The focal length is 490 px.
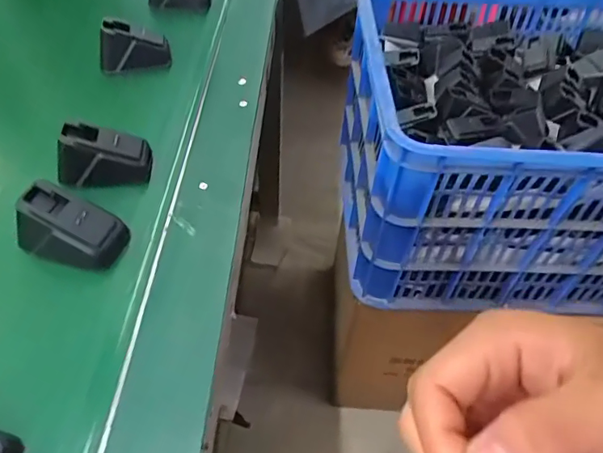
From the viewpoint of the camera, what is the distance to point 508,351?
0.187 metres

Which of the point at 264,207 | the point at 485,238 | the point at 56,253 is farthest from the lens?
the point at 264,207

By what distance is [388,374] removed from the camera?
88.3 cm

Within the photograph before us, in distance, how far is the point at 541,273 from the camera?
648 mm

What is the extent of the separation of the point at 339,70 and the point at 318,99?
0.384ft

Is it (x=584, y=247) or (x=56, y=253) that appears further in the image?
(x=584, y=247)

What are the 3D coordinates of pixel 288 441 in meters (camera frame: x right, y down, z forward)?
(-0.026, 0.421, 0.961)

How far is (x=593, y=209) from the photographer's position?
0.566 m

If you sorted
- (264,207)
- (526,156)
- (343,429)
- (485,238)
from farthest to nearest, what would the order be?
(264,207) → (343,429) → (485,238) → (526,156)

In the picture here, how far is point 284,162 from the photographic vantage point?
169.0 cm

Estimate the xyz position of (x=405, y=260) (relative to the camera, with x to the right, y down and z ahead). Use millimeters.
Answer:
(136, 44, 641)

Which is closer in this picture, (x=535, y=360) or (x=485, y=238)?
(x=535, y=360)

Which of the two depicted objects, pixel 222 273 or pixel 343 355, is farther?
pixel 343 355

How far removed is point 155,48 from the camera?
0.492 m

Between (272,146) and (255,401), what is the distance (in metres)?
0.547

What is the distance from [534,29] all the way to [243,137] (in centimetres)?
55.5

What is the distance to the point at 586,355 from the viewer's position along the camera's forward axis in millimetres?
184

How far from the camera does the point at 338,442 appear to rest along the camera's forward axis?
3.153ft

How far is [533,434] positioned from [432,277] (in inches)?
20.09

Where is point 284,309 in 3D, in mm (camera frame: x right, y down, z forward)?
(-43, 206, 1214)

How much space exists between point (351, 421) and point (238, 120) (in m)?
0.727

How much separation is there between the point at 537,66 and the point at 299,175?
1.066 metres

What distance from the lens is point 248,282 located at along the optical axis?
1203 mm
